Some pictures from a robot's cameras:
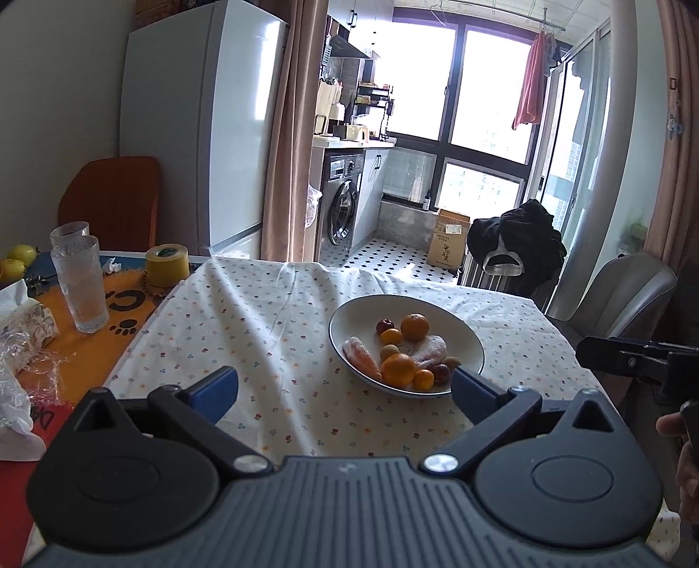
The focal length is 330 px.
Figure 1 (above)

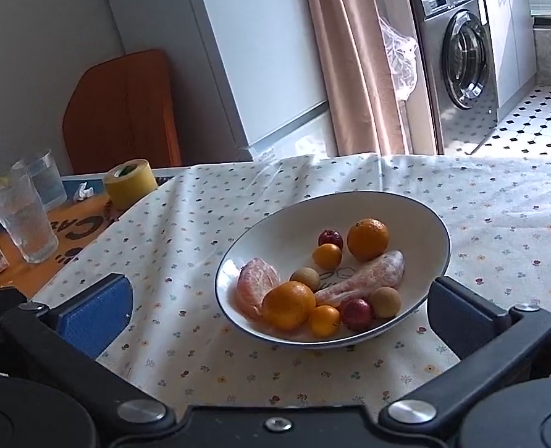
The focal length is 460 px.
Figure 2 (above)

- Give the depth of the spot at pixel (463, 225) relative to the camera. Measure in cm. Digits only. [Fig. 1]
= 245.1
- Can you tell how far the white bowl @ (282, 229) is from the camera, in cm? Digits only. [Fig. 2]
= 47.1
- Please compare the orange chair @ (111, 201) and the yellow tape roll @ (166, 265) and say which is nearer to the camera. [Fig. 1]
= yellow tape roll
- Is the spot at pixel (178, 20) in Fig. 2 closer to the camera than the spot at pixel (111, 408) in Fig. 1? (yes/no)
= No.
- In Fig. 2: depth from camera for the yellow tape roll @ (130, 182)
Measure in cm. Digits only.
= 67.7
